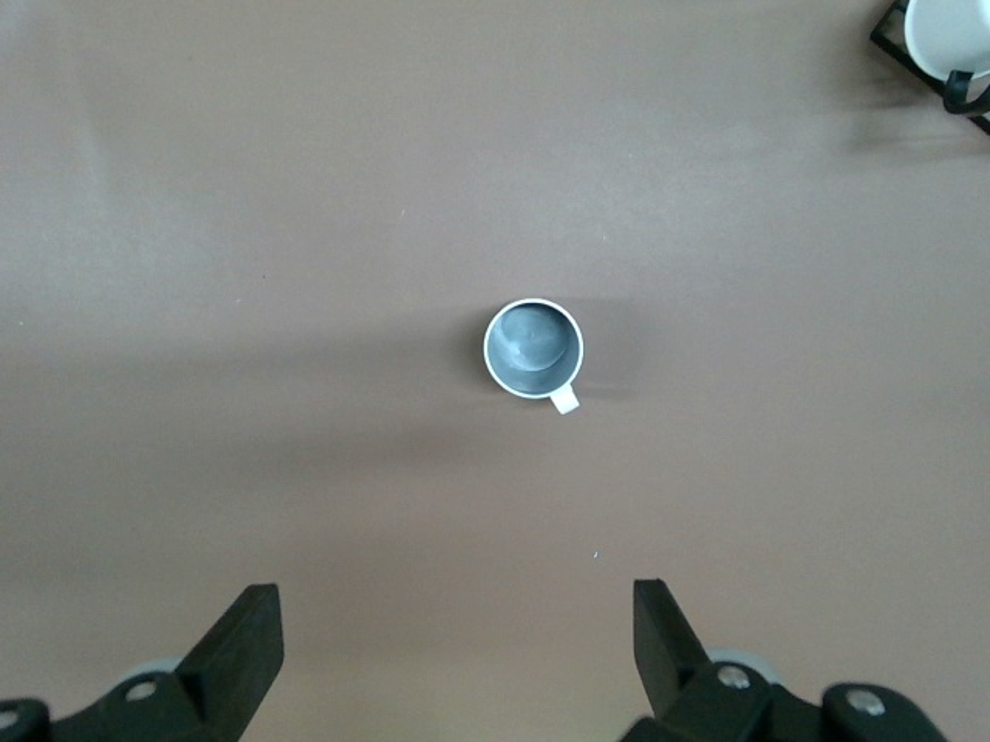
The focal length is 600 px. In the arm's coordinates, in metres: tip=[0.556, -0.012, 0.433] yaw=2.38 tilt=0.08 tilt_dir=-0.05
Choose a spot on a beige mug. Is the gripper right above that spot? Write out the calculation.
Beige mug: at (535, 348)
Going straight down, the gripper lands at: (509, 362)
Offset right in the image ~ 0.026 m
Offset up in the image ~ 0.012 m
Image right, in the arm's axes = (cos(yaw), sin(yaw)) = (cos(2.38), sin(2.38)) = (-0.724, 0.690)
Image up, in the arm's axes = (-sin(yaw), cos(yaw)) = (-0.690, -0.724)
Move = offset right * image right + offset up * image up = 0.026 * (-0.724, 0.690) + 0.012 * (-0.690, -0.724) = (-0.027, 0.009) m
Goal = tip + move = (0.556, -0.012) + (-0.027, 0.009) = (0.529, -0.003) m
Distance to move = sqrt((-0.027)**2 + 0.009**2) = 0.028 m
Lined up (within 0.02 m)? 0.028 >= 0.02, so no
